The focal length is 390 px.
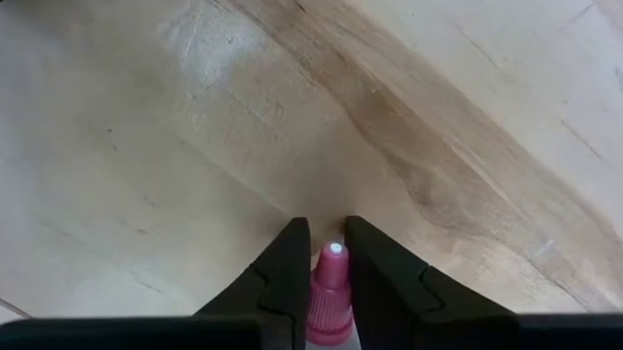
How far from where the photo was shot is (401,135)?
0.340ft

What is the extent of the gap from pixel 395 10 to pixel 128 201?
0.087 metres

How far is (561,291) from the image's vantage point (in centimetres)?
13.0

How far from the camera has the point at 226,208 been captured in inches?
4.39

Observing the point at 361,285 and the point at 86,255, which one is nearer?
the point at 361,285

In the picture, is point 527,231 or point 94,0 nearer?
point 94,0

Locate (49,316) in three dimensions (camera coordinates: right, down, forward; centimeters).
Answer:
(-8.8, 4.7, 12.6)

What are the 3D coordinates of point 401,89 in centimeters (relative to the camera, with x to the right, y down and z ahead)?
(2.3, -2.1, 9.8)

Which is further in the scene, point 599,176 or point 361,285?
point 599,176

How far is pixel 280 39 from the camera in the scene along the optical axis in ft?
0.300

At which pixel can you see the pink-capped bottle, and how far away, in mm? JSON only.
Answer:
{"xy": [328, 300], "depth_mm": 102}

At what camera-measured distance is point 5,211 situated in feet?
0.356

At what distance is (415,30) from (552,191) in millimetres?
63

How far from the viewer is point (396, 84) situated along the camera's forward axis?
0.097 m

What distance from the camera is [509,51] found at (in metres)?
0.095

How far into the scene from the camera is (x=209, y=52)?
0.302ft

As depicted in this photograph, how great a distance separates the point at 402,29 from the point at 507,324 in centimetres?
7.1

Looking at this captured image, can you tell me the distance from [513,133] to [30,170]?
132mm
